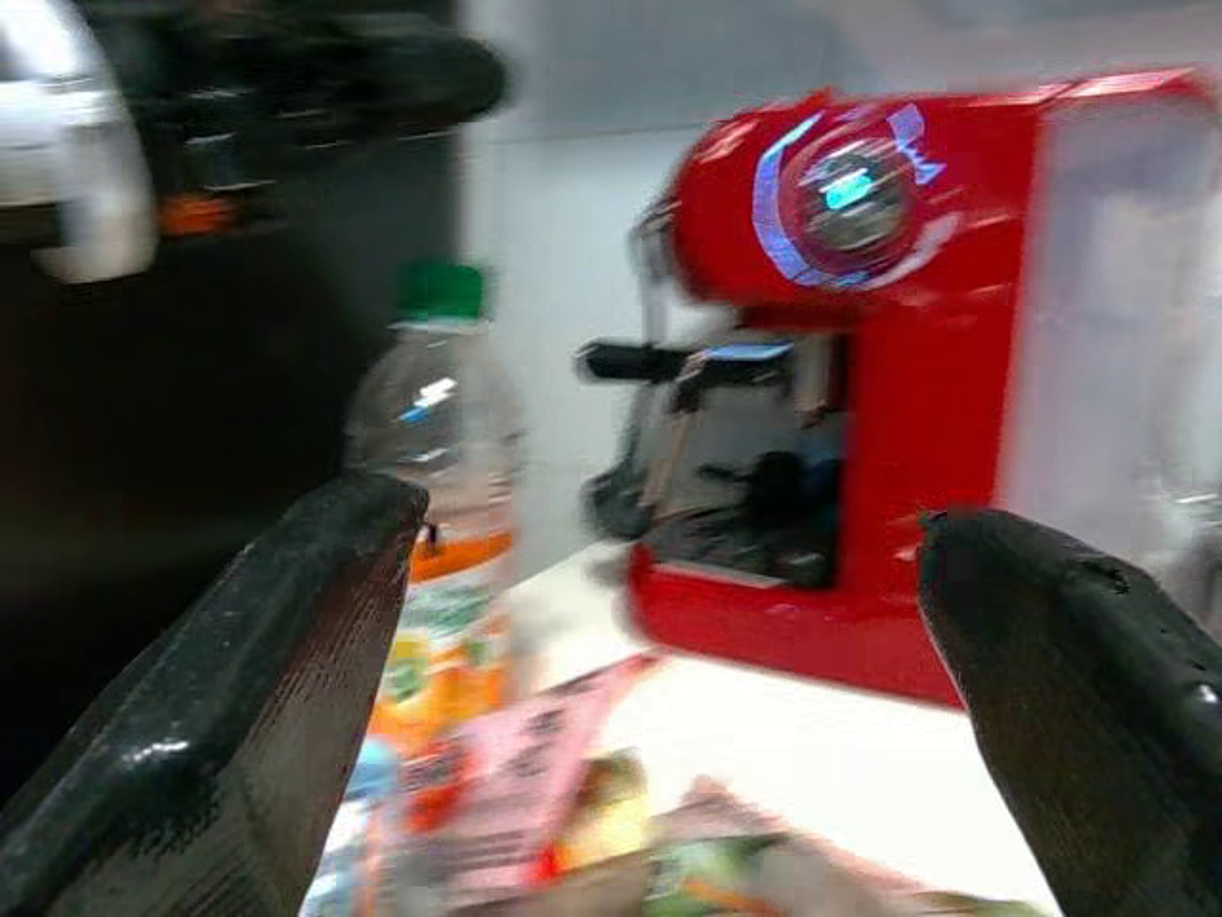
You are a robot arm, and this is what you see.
Operator: Would the green cap go between two walls 4cm apart?
1) Yes
2) No
Robot: 1
Operator: Is the green cap farther from the camera than the glossy red espresso machine, or is it the other way around?
1) the glossy red espresso machine
2) the green cap
Robot: 1
Operator: So how far away from us is the bottle seen at (434, 409) in this picture?
1) 24.2cm
2) 42.5cm
3) 74.5cm
Robot: 1
Operator: From the image, estimate how long the green cap really is.
1) 4.6cm
2) 2.6cm
3) 1.4cm
4) 8.2cm
Robot: 2
